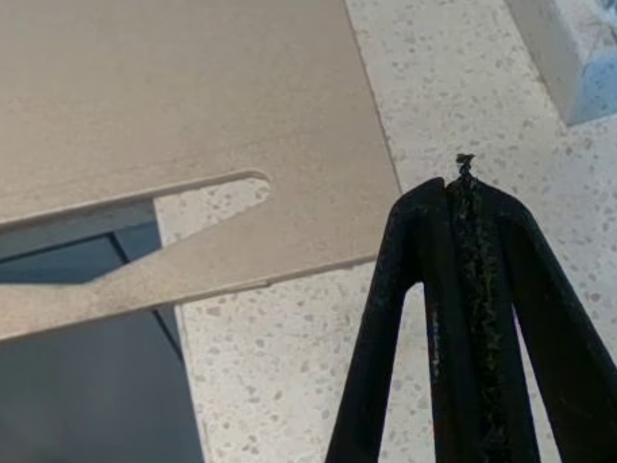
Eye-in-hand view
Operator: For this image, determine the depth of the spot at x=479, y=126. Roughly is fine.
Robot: It's roughly 35 centimetres from the lens.
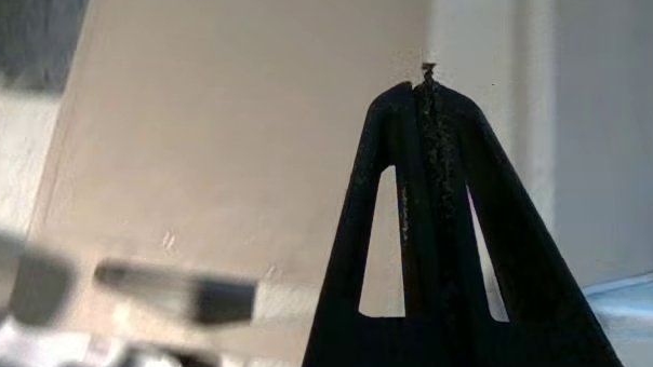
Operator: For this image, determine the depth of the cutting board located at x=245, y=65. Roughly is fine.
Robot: It's roughly 52 centimetres from the lens.
